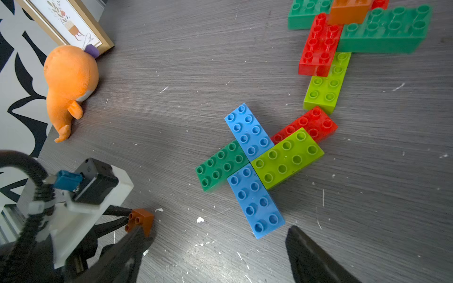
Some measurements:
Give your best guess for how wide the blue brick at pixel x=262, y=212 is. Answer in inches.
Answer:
I'd estimate 1.2 in.
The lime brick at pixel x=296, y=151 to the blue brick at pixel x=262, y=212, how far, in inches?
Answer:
Best guess: 2.6 in.
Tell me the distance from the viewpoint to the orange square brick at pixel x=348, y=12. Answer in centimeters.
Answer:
16.0 cm or so.
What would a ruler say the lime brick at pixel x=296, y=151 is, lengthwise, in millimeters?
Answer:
My estimate is 63 mm.
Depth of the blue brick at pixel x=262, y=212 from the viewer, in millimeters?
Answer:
Looks like 156 mm.
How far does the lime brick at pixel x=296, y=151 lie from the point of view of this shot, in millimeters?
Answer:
The lime brick at pixel x=296, y=151 sits about 160 mm away.
